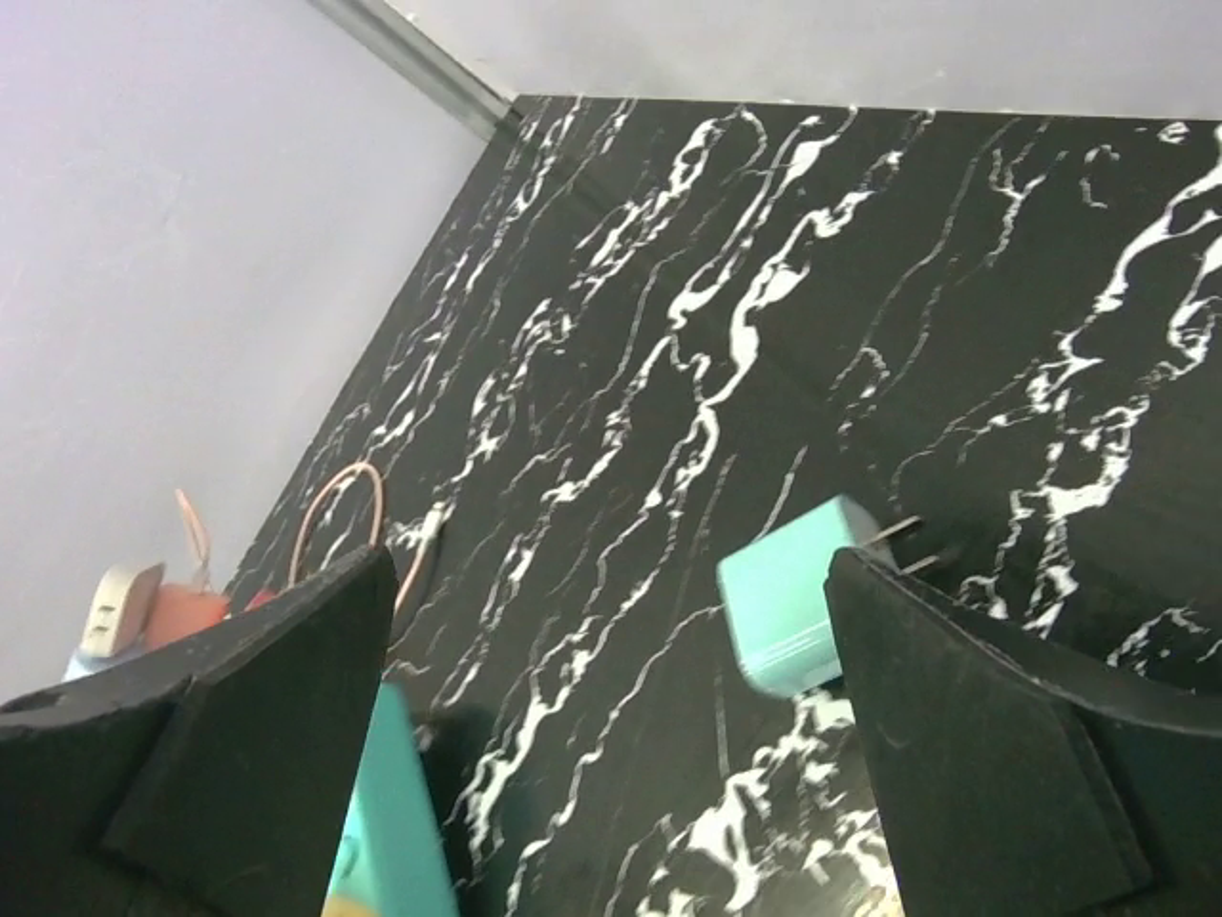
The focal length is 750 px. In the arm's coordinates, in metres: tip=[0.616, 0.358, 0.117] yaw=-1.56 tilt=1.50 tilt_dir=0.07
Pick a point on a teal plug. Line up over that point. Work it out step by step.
Teal plug: pixel (770, 581)
Spot straight below the gripper: (797, 658)
Offset right in the picture ≈ -0.005 m
Offset up in the picture ≈ 0.022 m
Picture right, in the arm's axes = (cos(yaw), sin(yaw)) = (cos(-1.56), sin(-1.56)) = (0.011, -1.000)
Picture up, in the arm's axes = (-sin(yaw), cos(yaw)) = (1.000, 0.011)
Move = offset right × picture right + offset up × picture up = -0.005 × (0.011, -1.000) + 0.022 × (1.000, 0.011) = (0.022, 0.005) m
Goal = tip + move = (0.616, 0.358) + (0.022, 0.005) = (0.638, 0.363) m
Length of the move = √(0.022² + 0.005²) = 0.023 m
Lined up to begin with (within 0.02 m)? 0.023 ≥ 0.02, so no
